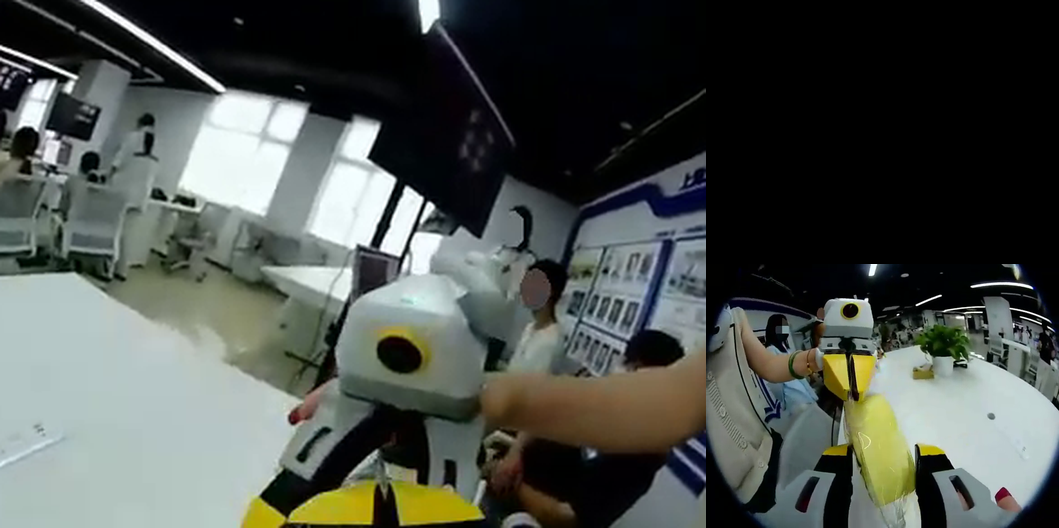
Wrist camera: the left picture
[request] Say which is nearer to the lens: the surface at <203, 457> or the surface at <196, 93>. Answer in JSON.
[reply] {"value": "surface at <203, 457>"}
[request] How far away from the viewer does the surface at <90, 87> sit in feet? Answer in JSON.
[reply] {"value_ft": 15}
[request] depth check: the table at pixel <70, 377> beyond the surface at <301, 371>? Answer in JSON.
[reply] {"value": false}
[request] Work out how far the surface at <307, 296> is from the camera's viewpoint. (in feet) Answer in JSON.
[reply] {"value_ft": 7}
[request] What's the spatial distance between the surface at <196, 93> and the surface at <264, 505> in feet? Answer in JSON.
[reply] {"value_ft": 21}
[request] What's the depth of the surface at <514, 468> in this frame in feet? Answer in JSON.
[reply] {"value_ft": 3}
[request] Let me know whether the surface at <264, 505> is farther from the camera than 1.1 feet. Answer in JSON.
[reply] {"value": false}
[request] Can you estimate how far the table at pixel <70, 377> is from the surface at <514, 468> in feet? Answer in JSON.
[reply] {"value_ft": 4}
